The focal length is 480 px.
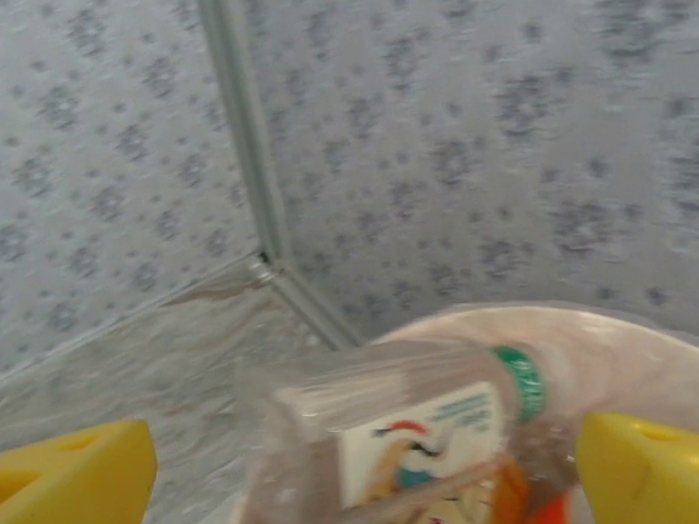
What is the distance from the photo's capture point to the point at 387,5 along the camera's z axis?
35.2 centimetres

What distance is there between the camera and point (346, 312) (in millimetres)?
706

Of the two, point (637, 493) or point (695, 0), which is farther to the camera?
point (695, 0)

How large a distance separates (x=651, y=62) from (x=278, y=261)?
0.62m

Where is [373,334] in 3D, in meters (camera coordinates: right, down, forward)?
(0.033, 0.101, 0.664)

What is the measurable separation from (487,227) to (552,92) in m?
0.12

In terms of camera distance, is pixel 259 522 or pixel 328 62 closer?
pixel 259 522

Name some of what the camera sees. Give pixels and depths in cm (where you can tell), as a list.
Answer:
- bin (649,345): 22.6 cm
- bottle (395,446)

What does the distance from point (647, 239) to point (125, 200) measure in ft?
1.93

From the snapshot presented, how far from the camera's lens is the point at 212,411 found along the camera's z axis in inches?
21.97

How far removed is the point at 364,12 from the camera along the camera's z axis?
0.38 metres

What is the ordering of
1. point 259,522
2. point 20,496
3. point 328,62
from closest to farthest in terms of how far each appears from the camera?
point 20,496, point 259,522, point 328,62

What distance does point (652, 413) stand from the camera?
0.24m

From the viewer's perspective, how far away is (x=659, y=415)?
0.24 m

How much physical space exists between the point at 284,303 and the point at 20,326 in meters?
0.34

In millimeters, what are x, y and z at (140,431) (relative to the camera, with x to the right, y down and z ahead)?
(-40, 32, 90)

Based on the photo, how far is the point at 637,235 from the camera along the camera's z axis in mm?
272

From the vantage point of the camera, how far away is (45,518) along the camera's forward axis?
6.5 cm
